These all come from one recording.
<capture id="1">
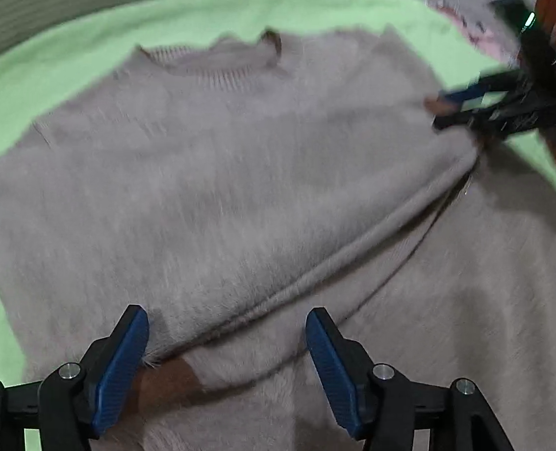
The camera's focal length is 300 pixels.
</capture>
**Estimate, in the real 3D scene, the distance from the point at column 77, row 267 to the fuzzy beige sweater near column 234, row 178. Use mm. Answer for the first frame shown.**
99

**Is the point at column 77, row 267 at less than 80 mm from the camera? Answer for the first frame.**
no

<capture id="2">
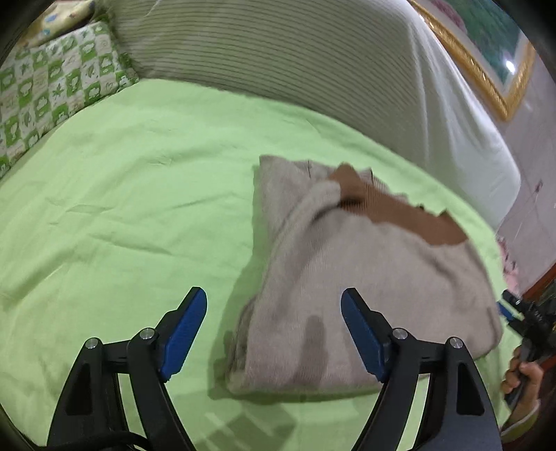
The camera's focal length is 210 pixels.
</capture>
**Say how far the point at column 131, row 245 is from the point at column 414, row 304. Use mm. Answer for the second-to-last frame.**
164

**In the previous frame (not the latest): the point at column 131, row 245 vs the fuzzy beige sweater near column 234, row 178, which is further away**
fuzzy beige sweater near column 234, row 178

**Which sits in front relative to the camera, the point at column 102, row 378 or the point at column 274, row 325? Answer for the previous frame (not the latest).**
point at column 102, row 378

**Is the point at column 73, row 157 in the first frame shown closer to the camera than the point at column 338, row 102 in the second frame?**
yes

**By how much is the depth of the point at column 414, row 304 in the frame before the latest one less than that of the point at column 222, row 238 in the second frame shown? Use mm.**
39

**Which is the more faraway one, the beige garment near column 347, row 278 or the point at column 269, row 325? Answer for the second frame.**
beige garment near column 347, row 278

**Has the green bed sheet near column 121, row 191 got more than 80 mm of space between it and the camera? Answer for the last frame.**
yes

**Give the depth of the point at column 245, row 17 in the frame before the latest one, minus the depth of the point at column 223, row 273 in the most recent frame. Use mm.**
138

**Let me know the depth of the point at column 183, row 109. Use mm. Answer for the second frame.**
282

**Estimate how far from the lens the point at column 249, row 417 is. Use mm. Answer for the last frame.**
116

